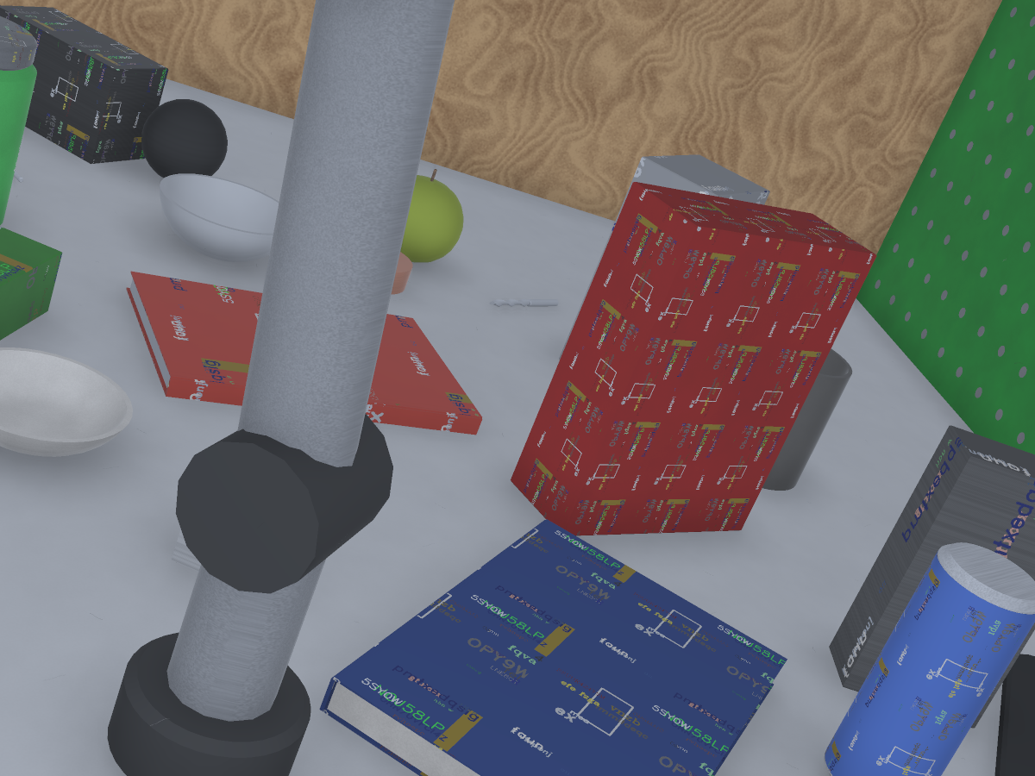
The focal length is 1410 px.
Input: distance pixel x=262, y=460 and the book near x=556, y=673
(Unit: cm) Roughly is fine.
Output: 24 centimetres
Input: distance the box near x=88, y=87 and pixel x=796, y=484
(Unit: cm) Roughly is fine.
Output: 61 centimetres
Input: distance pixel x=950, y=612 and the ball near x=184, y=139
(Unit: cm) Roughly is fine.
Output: 70 centimetres
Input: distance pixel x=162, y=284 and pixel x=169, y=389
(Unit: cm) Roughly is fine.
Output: 13 centimetres
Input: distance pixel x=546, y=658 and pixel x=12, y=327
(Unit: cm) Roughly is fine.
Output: 37 centimetres
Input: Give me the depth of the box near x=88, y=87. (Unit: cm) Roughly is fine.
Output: 108 centimetres
